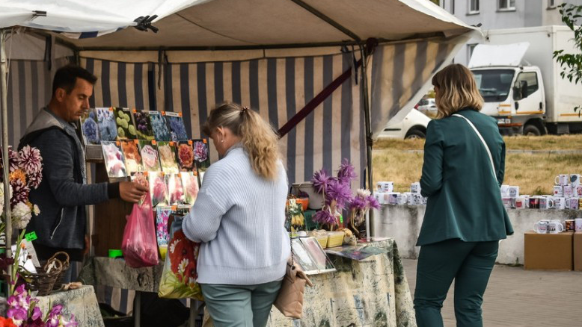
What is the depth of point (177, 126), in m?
7.88
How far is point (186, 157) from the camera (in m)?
7.71
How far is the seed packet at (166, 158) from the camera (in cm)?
750.8
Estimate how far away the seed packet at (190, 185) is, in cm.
739.8
